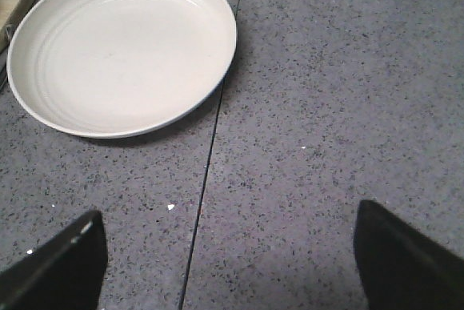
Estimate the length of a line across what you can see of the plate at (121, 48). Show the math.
True size: about 19.4 cm
Edges: (7, 73), (236, 30)
Size in the image = sqrt((236 - 7)^2 + (73 - 30)^2) = 233 px
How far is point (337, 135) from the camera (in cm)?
30.1
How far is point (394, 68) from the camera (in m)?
0.332
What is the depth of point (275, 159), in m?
0.294
